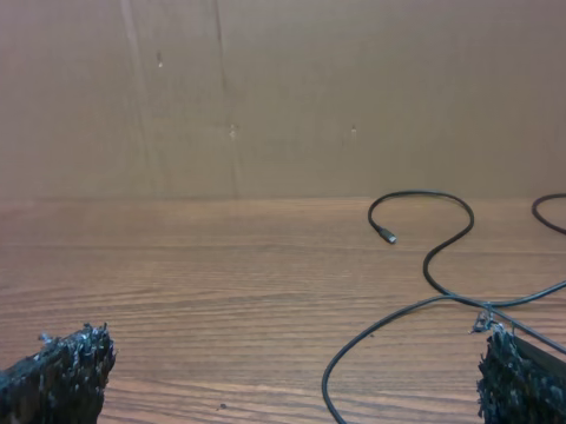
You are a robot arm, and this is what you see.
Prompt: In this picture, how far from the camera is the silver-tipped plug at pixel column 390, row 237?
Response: 49.5 cm

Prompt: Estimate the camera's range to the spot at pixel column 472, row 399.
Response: 27.7 cm

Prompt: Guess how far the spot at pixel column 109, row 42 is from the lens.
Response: 58.2 cm

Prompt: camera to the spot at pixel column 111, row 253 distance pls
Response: 51.6 cm

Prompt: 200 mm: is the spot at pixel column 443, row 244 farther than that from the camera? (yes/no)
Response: yes

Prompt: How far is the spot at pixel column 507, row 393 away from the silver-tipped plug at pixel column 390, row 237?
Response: 42.2 cm

